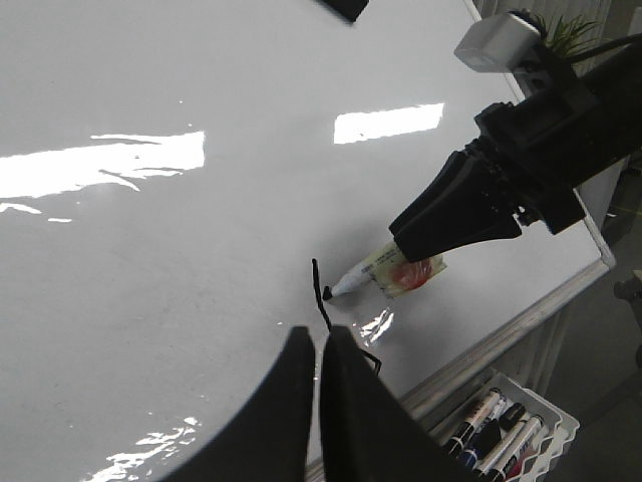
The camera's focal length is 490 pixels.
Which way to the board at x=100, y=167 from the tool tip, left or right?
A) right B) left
B)
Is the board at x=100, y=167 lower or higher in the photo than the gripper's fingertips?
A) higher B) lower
A)
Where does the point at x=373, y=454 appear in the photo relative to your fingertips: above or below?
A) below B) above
A)
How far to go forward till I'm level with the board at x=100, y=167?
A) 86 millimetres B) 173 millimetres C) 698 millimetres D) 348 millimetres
B)
